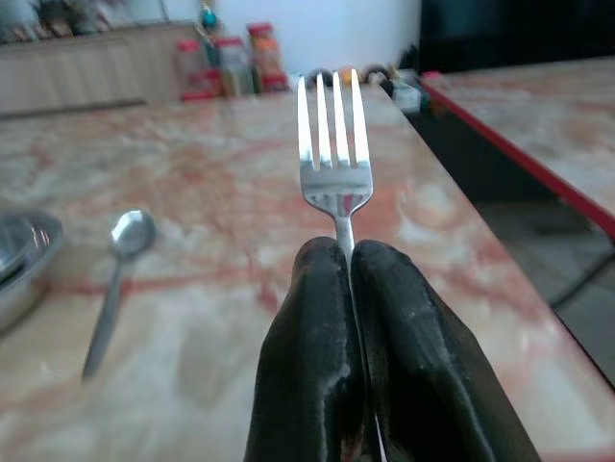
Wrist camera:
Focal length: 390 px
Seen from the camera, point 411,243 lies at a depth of 31.2 cm.
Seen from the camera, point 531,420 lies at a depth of 18.2 cm.
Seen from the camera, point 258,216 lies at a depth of 37.5 cm.
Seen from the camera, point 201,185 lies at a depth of 45.8 cm.
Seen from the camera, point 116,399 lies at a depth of 21.0 cm.
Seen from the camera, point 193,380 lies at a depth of 21.6 cm.
